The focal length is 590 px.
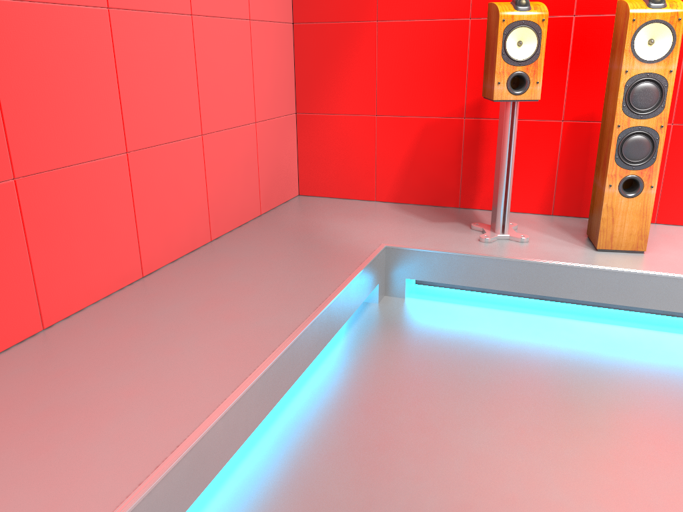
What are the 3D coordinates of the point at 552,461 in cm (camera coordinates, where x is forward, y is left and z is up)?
(168, -60, -58)

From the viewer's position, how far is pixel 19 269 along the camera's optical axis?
1.82 metres

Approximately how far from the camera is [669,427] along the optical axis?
71.5 inches

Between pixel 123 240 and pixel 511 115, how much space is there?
1742 millimetres

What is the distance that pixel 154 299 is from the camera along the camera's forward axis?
2.17 m

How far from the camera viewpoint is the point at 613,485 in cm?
158

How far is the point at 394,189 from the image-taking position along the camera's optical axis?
3458mm

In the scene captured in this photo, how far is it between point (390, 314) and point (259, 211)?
104 centimetres

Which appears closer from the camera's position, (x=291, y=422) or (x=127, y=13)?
(x=291, y=422)

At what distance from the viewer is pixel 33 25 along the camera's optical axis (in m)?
1.77

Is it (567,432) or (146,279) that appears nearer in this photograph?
(567,432)

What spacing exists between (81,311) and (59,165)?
1.67 ft

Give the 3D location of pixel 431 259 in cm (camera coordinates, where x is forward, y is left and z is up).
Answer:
(267, -41, -2)

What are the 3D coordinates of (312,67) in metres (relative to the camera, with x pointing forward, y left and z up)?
(3.40, 0.17, 1.09)

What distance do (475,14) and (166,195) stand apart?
71.0 inches

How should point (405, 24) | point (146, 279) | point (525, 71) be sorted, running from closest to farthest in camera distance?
point (146, 279) < point (525, 71) < point (405, 24)

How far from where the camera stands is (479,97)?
313 centimetres

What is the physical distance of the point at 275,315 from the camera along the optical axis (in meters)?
2.03

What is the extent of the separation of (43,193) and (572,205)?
2.51 meters

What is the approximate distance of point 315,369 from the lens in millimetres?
2172

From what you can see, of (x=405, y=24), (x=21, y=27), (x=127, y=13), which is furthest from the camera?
(x=405, y=24)

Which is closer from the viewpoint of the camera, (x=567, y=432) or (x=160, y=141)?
(x=567, y=432)

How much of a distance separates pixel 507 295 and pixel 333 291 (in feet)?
3.27
